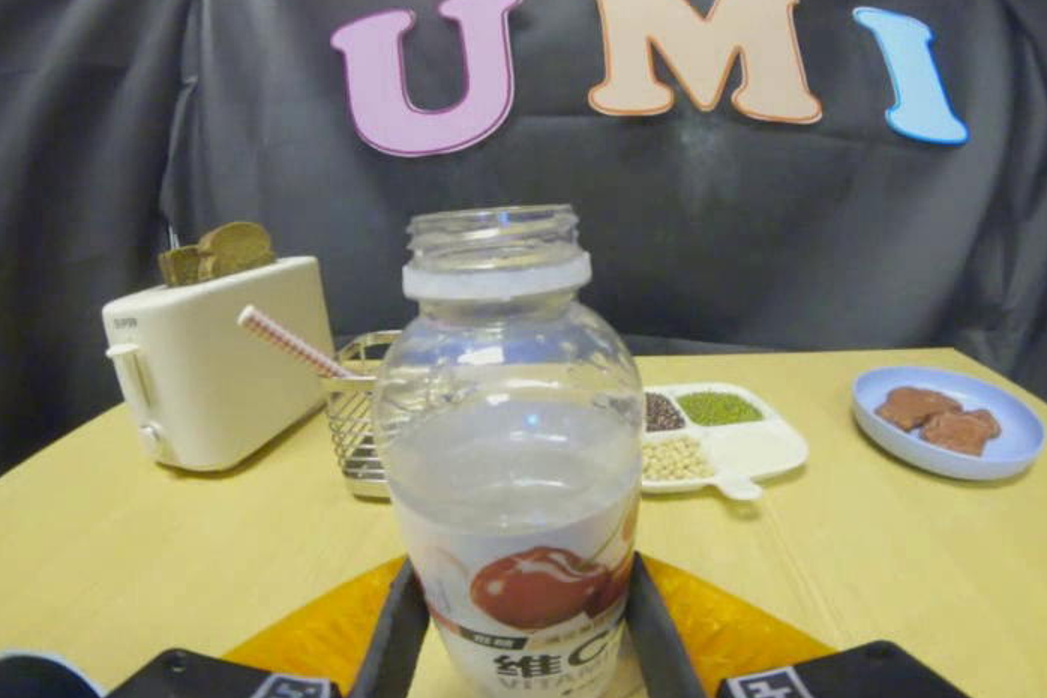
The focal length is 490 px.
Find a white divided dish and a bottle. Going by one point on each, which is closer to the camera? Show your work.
White divided dish: pixel (752, 449), depth ~ 32.3 cm
Bottle: pixel (504, 379), depth ~ 9.5 cm
Compare the depths: 9.5 < 32.3
Closer to the camera: bottle
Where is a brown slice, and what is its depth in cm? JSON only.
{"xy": [912, 404], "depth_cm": 34.2}
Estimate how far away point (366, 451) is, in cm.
31.1
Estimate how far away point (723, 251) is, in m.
0.62
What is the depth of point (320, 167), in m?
0.66
